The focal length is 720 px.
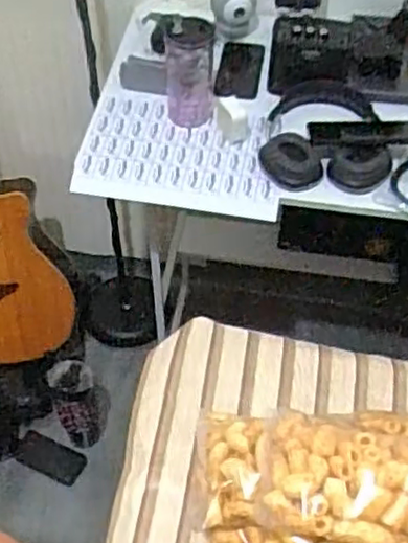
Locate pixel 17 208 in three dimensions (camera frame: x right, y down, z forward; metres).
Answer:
(-0.364, -0.120, 1.419)

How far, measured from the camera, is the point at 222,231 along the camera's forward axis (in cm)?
161.7

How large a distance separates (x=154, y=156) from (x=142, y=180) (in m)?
0.056

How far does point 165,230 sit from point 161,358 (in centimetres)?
97.9

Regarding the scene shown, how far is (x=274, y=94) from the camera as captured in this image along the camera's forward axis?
46.34 inches

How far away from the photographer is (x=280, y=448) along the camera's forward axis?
56.4cm

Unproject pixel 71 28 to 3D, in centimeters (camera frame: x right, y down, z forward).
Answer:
(-26.1, -46.9, 147.5)

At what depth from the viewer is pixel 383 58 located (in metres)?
1.208

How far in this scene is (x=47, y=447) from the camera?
159.3cm

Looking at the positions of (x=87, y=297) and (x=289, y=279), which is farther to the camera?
(x=87, y=297)

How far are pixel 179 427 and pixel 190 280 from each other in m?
1.001

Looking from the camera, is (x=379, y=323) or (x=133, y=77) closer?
(x=133, y=77)

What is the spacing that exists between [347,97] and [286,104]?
0.316 feet

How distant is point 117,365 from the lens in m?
1.788

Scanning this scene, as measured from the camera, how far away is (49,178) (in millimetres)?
1795

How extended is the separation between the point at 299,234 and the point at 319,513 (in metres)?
1.076

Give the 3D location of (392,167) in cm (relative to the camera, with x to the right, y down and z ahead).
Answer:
(27.0, -14.5, 107.2)

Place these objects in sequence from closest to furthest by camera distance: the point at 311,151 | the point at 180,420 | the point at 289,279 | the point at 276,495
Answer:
the point at 276,495, the point at 180,420, the point at 311,151, the point at 289,279

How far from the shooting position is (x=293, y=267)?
1.622 meters

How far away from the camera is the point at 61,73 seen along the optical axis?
1.584 m

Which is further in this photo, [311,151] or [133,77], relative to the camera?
[133,77]

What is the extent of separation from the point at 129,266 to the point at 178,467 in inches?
46.76

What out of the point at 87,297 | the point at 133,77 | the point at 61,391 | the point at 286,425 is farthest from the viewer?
the point at 87,297
